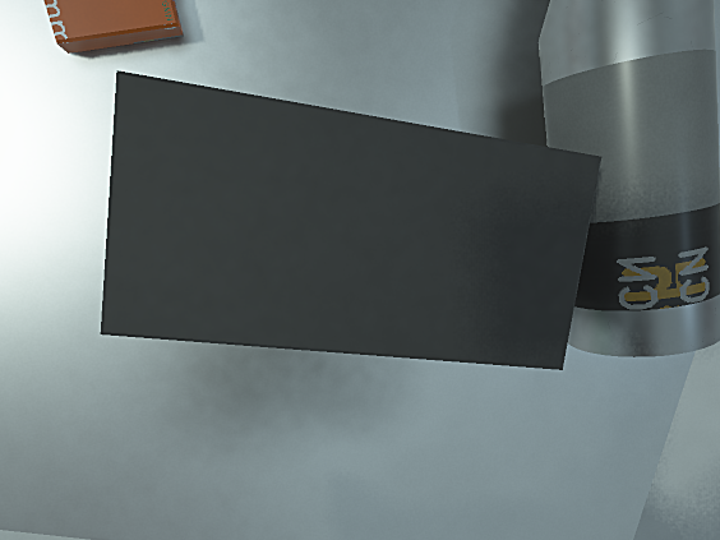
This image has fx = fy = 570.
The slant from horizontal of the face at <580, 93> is 65 degrees.
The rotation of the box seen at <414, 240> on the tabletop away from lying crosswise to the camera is 7 degrees.
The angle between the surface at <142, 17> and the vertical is 90 degrees.
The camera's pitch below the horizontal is 78 degrees.
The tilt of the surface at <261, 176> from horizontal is 0 degrees.
